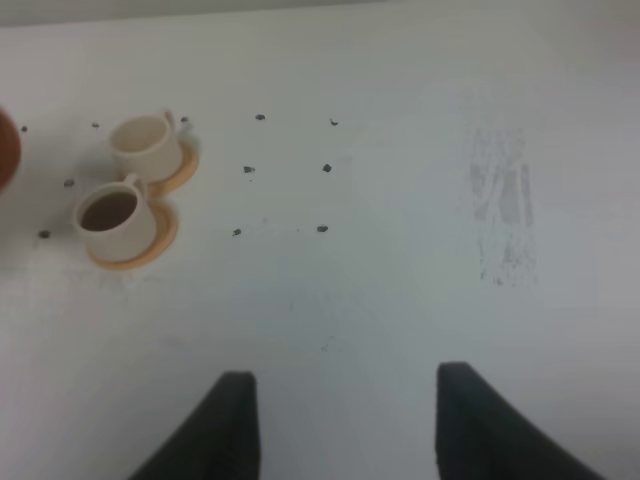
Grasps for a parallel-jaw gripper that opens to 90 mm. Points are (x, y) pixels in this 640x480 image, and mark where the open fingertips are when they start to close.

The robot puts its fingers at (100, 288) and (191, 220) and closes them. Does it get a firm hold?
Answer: No

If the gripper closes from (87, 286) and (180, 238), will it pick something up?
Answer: No

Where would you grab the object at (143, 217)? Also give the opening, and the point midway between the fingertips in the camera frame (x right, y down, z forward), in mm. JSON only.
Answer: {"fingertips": [[76, 253], [166, 212]], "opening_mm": 76, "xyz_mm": [-157, -10, 486]}

